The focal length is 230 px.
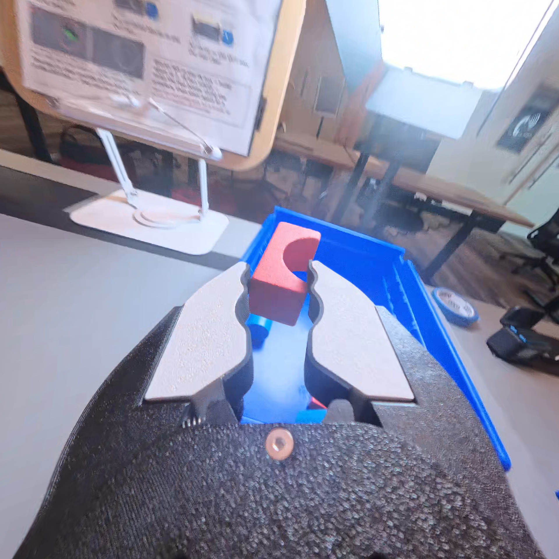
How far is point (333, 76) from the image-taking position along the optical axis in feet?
7.157

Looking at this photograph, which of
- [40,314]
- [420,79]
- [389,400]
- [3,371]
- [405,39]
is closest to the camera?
[389,400]

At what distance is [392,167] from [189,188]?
1.590 m

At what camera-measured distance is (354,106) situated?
83.32 inches

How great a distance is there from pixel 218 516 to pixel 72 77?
0.453 m

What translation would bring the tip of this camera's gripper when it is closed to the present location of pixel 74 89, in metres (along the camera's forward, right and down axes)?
(0.148, -0.256, -0.228)

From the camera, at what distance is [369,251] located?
14.63 inches

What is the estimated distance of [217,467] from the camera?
0.151 ft

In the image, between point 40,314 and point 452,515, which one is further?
point 40,314

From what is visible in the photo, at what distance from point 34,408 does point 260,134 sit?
14.47 inches

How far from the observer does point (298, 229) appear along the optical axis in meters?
0.157

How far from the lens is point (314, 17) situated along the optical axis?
73.7cm

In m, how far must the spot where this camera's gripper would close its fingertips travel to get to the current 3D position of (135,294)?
0.239

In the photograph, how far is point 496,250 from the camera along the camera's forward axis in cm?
337.7

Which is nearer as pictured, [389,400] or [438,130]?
[389,400]

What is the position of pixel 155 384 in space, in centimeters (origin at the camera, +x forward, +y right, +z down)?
(6.5, -3.4, 2.9)

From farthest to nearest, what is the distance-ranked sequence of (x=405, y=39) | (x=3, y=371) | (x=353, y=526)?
(x=405, y=39) > (x=3, y=371) > (x=353, y=526)

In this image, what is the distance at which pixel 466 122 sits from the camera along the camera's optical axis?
377mm

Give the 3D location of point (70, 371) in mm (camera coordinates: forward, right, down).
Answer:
(212, -189, 83)

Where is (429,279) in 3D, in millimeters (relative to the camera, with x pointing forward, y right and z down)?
(2118, 1355, -1)

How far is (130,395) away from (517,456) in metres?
0.398

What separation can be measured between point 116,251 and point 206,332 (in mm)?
344

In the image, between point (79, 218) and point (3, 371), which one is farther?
point (79, 218)

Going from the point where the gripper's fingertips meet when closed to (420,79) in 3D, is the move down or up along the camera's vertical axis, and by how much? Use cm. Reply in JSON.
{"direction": "up", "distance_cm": 33.6}

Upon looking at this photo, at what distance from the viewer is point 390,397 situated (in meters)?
0.062

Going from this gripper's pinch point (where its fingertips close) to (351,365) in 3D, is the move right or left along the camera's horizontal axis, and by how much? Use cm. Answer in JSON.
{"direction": "right", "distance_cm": 2.2}

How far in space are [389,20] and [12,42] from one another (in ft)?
1.640
